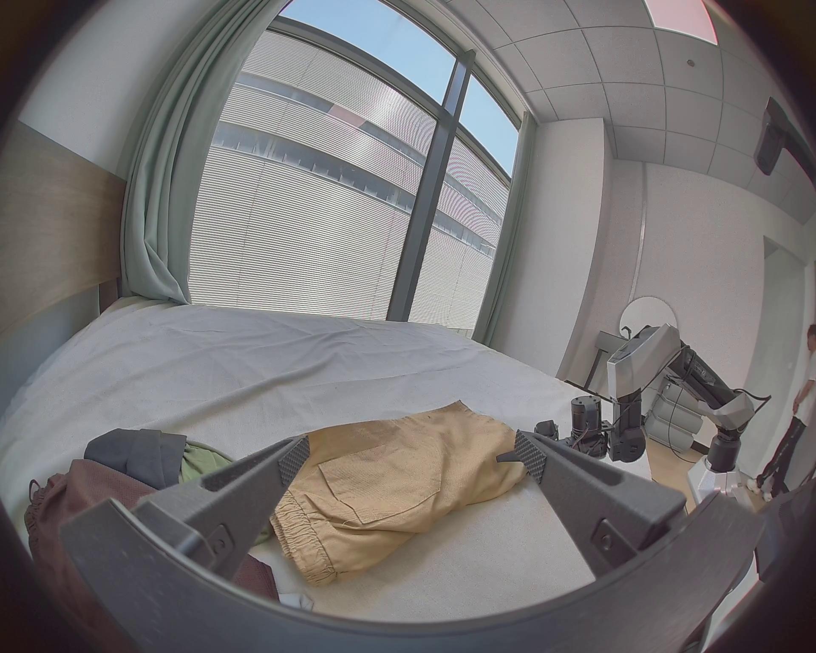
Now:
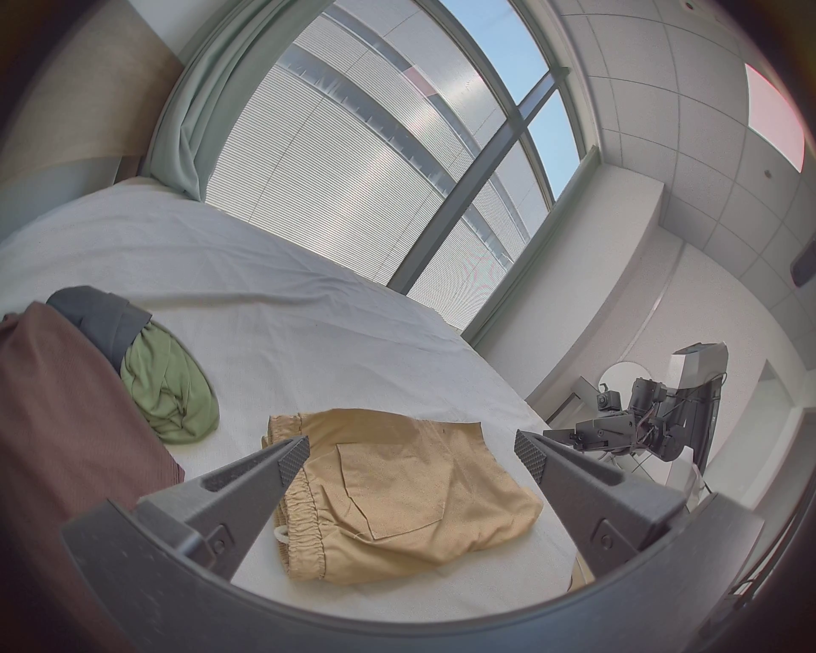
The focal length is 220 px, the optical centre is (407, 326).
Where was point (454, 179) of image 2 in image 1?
[412, 193]
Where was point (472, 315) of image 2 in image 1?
[477, 311]
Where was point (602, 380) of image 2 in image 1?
[622, 325]
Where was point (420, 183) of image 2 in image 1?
[381, 208]
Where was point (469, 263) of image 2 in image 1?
[455, 265]
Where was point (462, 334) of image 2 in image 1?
[473, 335]
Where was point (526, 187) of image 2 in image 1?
[481, 174]
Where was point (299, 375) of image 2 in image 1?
hidden
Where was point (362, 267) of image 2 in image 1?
[358, 306]
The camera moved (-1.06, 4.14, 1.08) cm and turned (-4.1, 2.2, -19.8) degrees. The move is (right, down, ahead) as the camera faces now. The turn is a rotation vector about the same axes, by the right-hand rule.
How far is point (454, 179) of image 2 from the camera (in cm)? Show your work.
Same point in image 1: (412, 193)
Lens distortion: too large to triangulate
Estimated depth ≈ 133.3 cm
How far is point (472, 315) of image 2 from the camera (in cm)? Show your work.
Same point in image 1: (477, 311)
Lens distortion: small
Without the rotation = (477, 311) rotated by (4.1, -2.2, 19.8) degrees = (472, 319)
Disparity in y = 319 - 315 = 4 px, too small to triangulate
Estimated depth ≈ 217.4 cm
